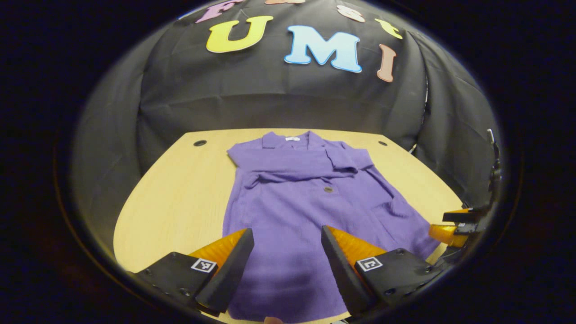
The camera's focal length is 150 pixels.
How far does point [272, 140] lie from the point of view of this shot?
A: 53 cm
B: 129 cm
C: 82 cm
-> A
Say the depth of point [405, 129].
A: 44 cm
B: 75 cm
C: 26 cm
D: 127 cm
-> B
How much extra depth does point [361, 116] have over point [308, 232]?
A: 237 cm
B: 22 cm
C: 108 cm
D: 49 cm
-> D
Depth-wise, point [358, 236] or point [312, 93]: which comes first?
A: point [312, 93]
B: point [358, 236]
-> B
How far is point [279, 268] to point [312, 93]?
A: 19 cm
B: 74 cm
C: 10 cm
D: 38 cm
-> B
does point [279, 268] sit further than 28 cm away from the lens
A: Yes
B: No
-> B
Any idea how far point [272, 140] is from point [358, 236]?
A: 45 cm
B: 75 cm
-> A
